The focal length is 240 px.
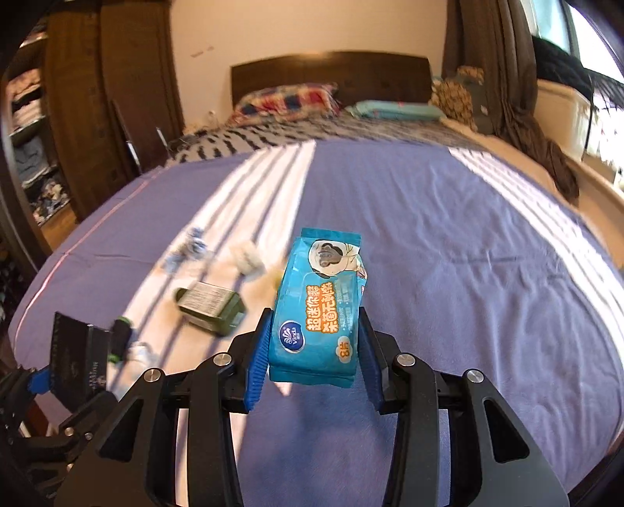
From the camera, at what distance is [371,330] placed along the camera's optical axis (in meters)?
0.09

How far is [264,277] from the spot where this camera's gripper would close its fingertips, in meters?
0.14

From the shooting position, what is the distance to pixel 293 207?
38.0 cm

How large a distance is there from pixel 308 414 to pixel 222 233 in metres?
0.29

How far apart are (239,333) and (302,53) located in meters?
1.83

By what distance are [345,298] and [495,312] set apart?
0.612ft

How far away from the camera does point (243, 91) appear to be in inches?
56.29

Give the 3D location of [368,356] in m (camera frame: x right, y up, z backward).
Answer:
(0.021, -0.037, -0.082)

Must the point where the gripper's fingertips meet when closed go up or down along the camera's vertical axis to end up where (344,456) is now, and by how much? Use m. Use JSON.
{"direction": "down", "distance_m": 0.090}

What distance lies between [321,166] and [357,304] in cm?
46.8

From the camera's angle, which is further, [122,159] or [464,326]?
[122,159]

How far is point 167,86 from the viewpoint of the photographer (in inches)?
53.41

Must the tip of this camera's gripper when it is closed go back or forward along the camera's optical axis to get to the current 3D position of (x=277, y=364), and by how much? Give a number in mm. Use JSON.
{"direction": "back", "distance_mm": 31}

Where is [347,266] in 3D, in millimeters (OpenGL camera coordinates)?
(20, -5, -130)

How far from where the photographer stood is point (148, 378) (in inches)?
2.22

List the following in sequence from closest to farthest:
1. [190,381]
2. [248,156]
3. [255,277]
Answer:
[190,381]
[255,277]
[248,156]

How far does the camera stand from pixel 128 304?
242 millimetres

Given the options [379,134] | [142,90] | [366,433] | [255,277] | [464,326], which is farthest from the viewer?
[142,90]

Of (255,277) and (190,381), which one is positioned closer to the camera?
(190,381)

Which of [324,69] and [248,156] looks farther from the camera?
[324,69]

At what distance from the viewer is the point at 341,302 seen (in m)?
0.11

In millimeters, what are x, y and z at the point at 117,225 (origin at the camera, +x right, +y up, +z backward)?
(-469, 77, -440)

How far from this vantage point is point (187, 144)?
1351 mm

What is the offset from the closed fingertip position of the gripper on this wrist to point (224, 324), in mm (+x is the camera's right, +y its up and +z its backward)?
(-78, -22, -66)

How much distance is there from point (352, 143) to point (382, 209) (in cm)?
43.1

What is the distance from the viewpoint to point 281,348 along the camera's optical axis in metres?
0.10

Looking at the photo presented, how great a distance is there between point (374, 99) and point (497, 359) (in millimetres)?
1740
